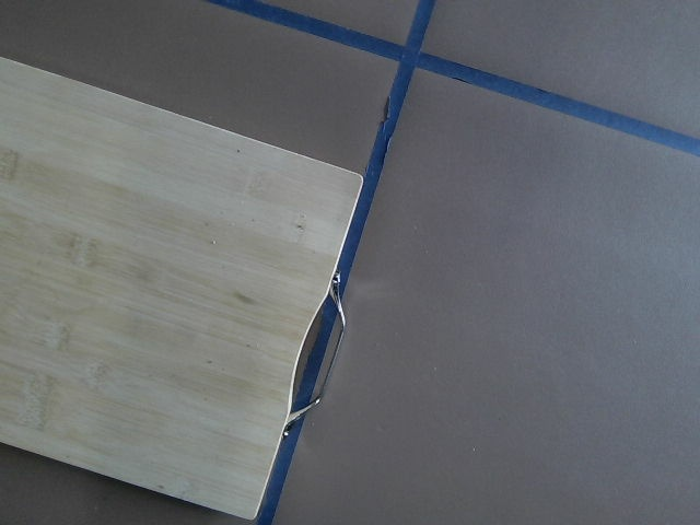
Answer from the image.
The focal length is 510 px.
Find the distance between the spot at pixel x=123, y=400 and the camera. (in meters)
Looks like 0.335 meters.
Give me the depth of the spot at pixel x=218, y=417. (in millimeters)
Roughly 335 millimeters from the viewpoint.
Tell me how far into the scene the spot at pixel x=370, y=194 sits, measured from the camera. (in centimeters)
Roughly 33.7 centimeters.
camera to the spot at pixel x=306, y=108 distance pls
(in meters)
I'd say 0.334 meters.
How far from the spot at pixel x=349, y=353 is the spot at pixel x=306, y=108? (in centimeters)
16.7 centimeters
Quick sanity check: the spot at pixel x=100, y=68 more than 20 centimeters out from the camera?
Yes.
